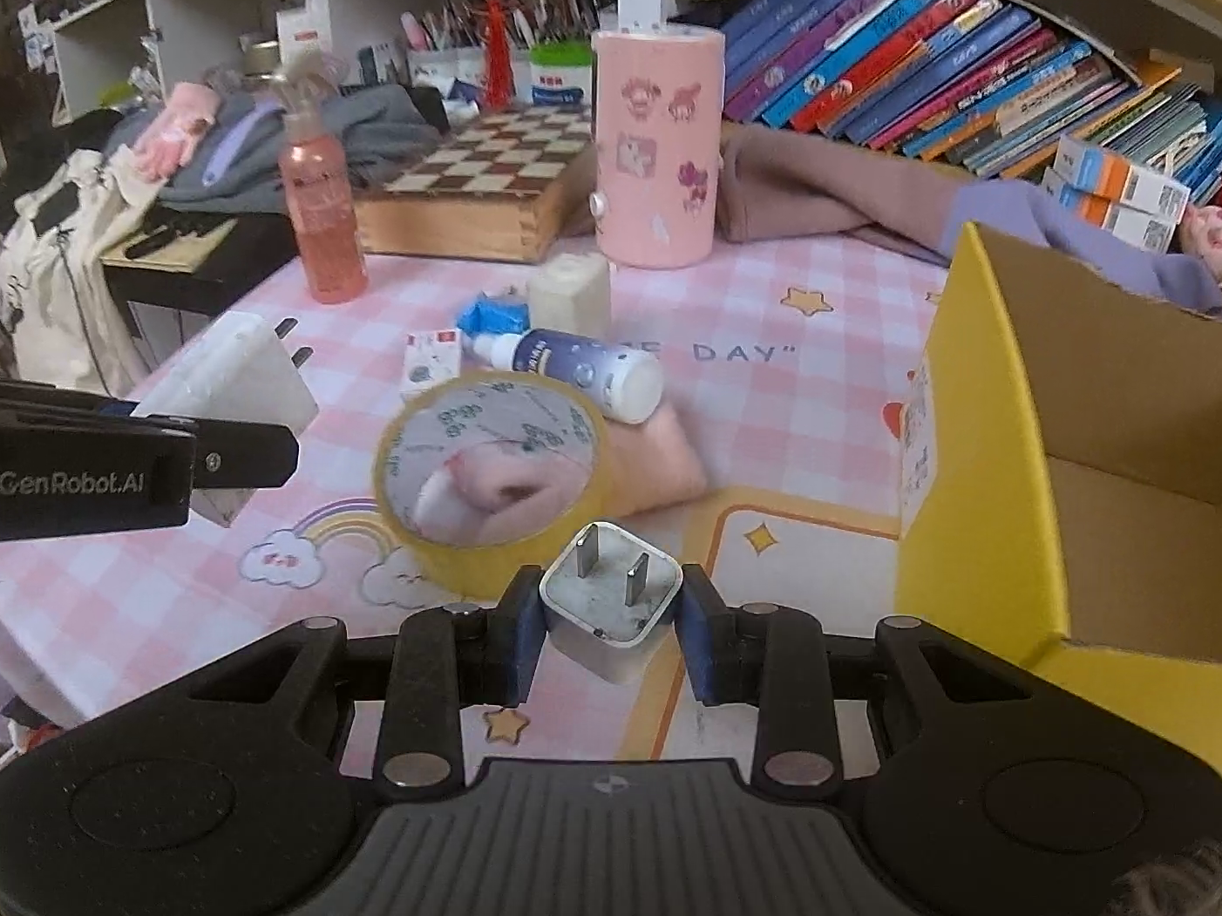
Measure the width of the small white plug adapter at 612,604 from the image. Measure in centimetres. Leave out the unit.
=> 2.7
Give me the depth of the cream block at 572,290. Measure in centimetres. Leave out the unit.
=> 32.9
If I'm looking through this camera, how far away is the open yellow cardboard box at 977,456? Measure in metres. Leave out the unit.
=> 0.190
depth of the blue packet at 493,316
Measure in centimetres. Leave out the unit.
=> 36.8
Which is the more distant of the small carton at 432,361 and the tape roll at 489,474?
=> small carton
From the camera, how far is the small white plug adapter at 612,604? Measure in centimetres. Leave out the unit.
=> 12.9
